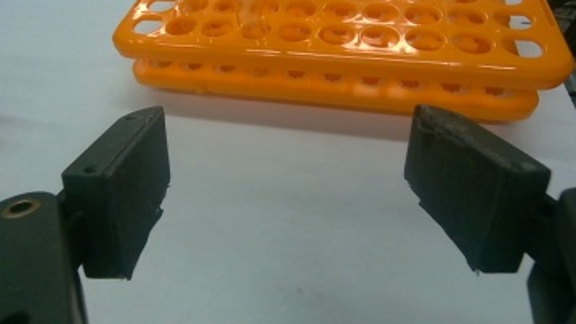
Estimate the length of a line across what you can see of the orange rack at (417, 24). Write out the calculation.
True size ≈ 23.9 cm
Opposite edges: (118, 27), (560, 34)
Size in pixels = √((560 - 118)² + (34 - 27)²) = 442 px
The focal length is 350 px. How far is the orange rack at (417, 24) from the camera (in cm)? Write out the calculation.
Depth = focal length · true size / size in pixels = 350 · 23.9 / 442 = 18.9 cm
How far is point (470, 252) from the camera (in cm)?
7.9
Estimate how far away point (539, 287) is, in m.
0.070
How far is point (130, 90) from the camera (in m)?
0.246
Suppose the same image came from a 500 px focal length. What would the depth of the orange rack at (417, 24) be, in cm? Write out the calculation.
Depth = focal length · true size / size in pixels = 500 · 23.9 / 442 = 27.0 cm
